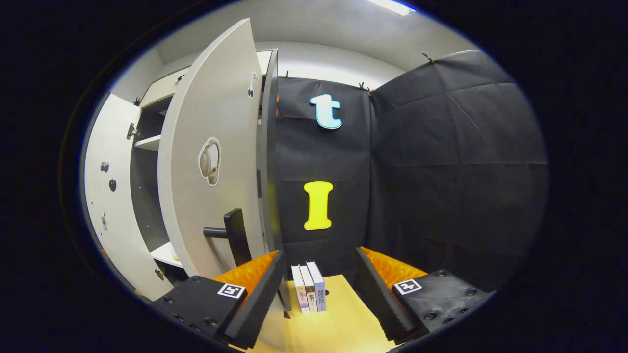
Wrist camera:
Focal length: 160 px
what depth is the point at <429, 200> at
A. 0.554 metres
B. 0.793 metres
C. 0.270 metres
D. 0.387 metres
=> A
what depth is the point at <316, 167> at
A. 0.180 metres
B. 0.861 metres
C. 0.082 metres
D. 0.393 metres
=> B
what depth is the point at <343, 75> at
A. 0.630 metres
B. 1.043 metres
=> B
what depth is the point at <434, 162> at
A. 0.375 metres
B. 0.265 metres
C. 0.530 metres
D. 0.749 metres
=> C
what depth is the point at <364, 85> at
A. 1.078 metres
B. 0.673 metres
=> A
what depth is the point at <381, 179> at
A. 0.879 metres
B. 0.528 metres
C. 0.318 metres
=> A
